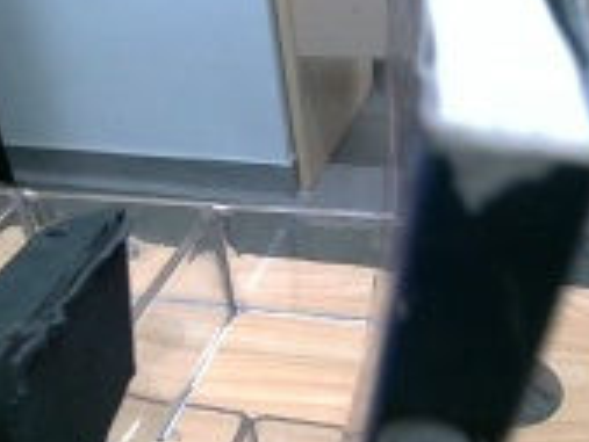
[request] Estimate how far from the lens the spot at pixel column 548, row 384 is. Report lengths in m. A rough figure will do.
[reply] 0.4
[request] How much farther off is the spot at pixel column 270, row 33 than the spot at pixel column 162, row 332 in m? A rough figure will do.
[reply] 1.3
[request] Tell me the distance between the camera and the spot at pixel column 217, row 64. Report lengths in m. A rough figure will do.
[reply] 1.7
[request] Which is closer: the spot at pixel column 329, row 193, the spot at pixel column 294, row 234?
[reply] spot at pixel column 294, row 234
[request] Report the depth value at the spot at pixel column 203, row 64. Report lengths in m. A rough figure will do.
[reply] 1.7
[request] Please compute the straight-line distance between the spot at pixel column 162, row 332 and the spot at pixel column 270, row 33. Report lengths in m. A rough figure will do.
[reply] 1.4
